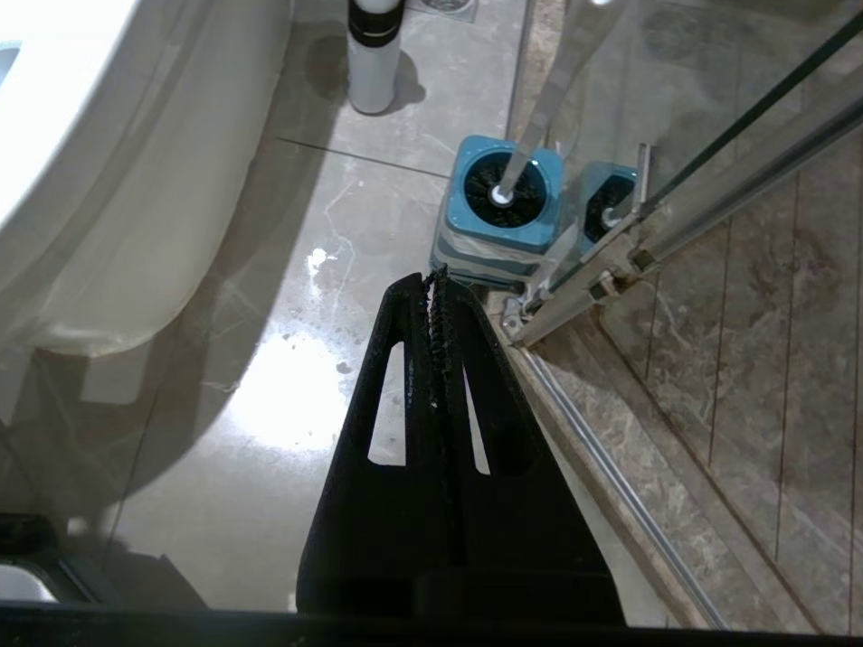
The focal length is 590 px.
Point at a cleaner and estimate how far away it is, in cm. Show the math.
Pixel: (374, 51)
Edges: (347, 53), (398, 56)
Apparent span = sqrt((398 - 347)^2 + (56 - 53)^2) = 51 px
Actual span ≈ 5.5 cm
Distance = focal length * actual span / apparent span = 590 * 5.5 / 51 = 63.6 cm
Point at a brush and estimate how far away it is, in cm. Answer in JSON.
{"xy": [511, 181], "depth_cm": 50.3}
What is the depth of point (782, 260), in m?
0.657
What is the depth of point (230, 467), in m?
0.605
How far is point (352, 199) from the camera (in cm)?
68.5
